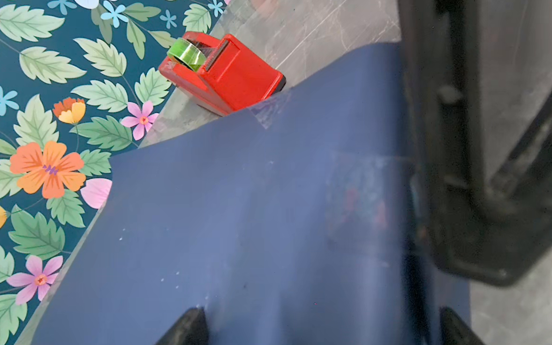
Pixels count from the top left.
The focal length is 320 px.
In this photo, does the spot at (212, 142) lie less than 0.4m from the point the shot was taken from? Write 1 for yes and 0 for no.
1
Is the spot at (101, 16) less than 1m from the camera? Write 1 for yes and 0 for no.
1
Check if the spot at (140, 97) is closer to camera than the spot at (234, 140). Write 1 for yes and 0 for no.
0
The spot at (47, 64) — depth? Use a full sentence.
Along the camera's viewing axis, the spot at (47, 64) is 0.485m out.
